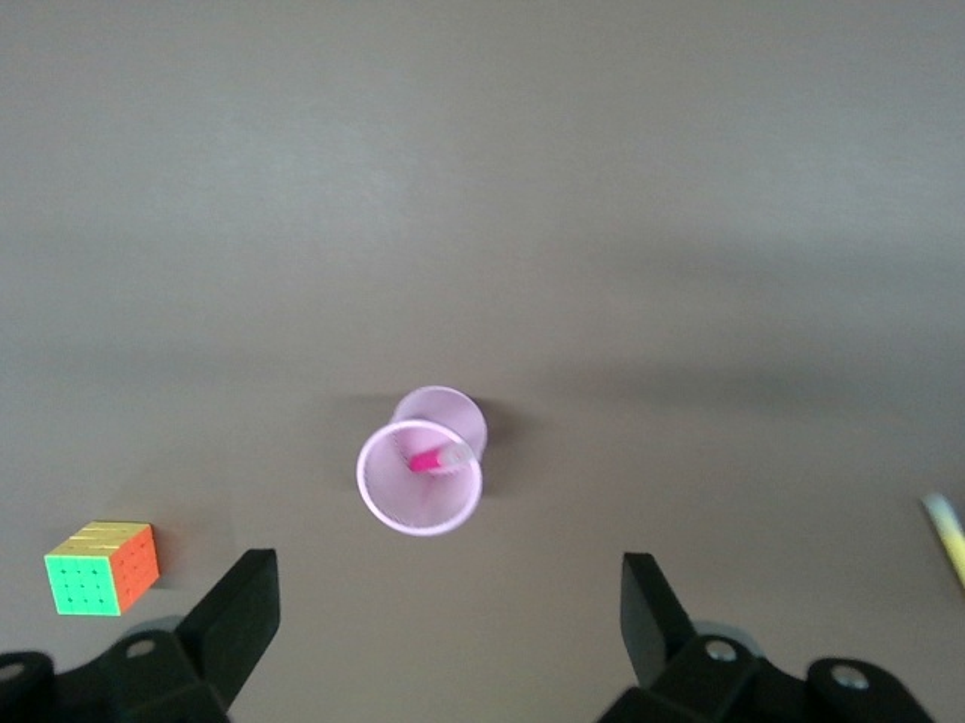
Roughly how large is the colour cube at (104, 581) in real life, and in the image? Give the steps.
Real size: about 9.0 cm
Opposite edges: (96, 521), (109, 617)
Apparent size = sqrt((109 - 96)^2 + (617 - 521)^2) = 97 px
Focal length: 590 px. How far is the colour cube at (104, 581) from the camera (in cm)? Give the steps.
Depth = focal length * real size / apparent size = 590 * 9.0 / 97 = 54.7 cm
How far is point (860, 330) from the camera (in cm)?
46.5
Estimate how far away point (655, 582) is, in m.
0.132
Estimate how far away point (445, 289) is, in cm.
48.0
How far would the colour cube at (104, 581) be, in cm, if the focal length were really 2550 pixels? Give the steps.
Depth = focal length * real size / apparent size = 2550 * 9.0 / 97 = 236.6 cm
